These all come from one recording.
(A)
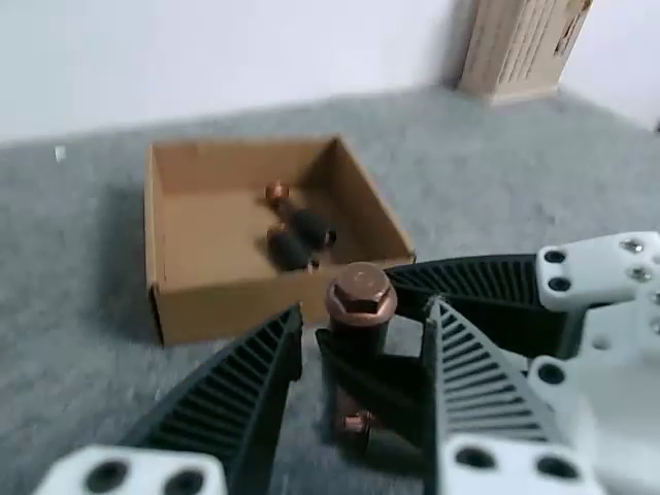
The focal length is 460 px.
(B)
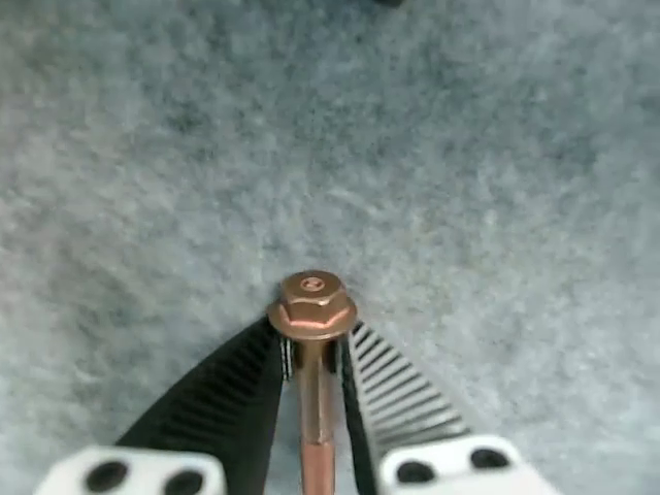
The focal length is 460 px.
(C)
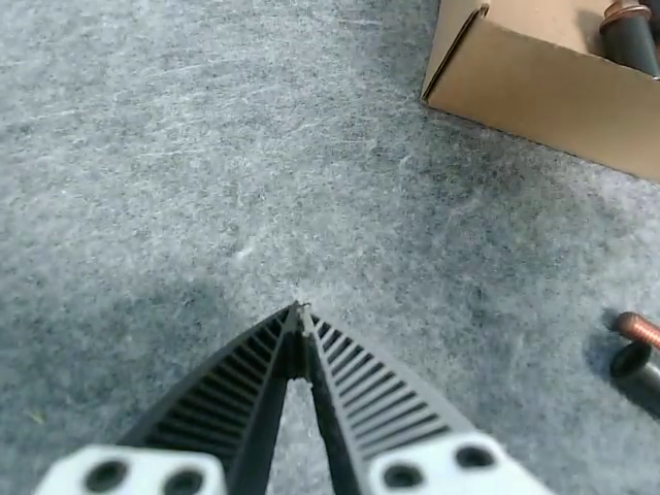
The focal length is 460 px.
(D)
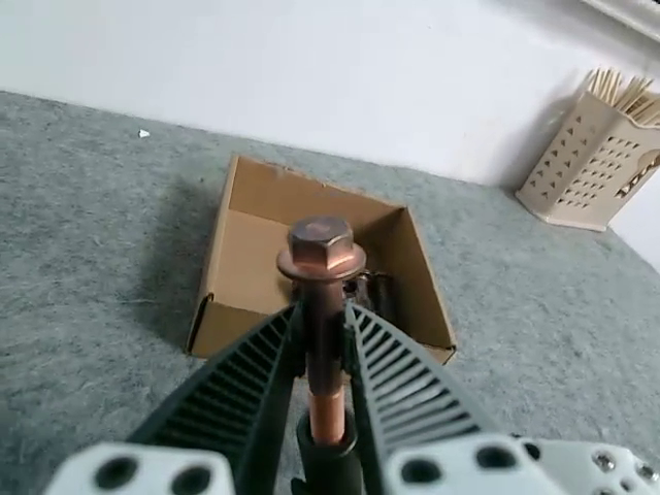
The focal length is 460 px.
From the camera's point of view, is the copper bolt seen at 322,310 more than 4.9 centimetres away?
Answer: Yes.
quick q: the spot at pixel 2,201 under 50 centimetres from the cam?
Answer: Yes.
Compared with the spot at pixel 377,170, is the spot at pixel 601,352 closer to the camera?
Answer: Yes.
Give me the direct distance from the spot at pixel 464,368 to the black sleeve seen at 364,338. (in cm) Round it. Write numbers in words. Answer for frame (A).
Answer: Four centimetres.
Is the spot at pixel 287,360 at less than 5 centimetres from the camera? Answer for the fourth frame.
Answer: No.
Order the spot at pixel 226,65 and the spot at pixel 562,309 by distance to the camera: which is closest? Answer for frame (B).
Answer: The spot at pixel 226,65.
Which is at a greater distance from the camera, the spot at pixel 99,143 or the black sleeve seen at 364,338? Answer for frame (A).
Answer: The spot at pixel 99,143.
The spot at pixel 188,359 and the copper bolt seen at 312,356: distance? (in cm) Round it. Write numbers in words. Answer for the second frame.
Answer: Four centimetres.
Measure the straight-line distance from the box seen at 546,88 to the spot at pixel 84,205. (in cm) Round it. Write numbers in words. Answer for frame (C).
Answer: Seventeen centimetres.
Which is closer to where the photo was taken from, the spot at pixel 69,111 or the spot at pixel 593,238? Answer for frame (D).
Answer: The spot at pixel 69,111.
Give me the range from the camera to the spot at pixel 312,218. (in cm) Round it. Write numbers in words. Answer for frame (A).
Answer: Thirty-four centimetres.
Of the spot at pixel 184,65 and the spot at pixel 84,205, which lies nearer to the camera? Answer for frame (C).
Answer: The spot at pixel 84,205.
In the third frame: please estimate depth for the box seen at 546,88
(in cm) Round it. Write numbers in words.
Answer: Seventeen centimetres.
